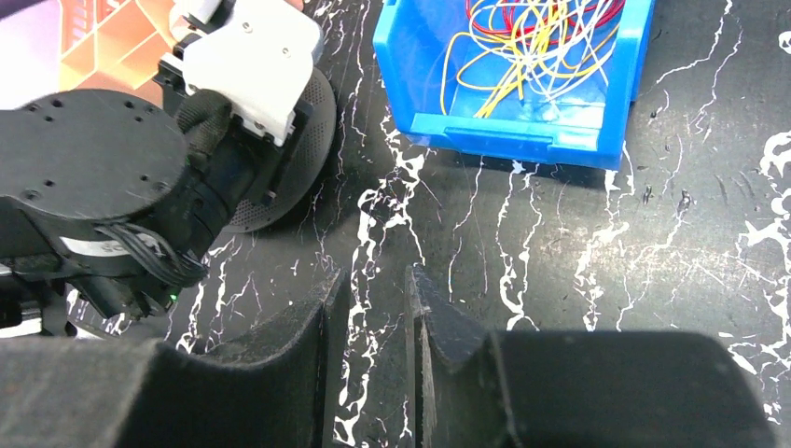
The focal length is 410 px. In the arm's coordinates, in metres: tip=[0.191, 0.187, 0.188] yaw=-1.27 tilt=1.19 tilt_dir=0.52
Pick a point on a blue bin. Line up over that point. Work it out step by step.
Blue bin: at (567, 133)
Spot straight below the gripper: (496, 303)
Error right in the image ≈ 0.066 m
Error up in the image ≈ 0.097 m
Image right, in the arm's axes = (cos(yaw), sin(yaw)) = (cos(-1.27), sin(-1.27)) = (0.296, -0.955)
Image up, in the arm's axes = (-sin(yaw), cos(yaw)) = (0.955, 0.296)
Move = error right × image right + error up × image up = 0.066 × (0.296, -0.955) + 0.097 × (0.955, 0.296) = (0.112, -0.034) m
Goal = tip + move = (0.191, 0.187) + (0.112, -0.034) = (0.303, 0.153) m
Length of the move = √(0.112² + (-0.034)²) = 0.117 m
Lined up before the move (within 0.02 m)? 0.117 ≥ 0.02, so no
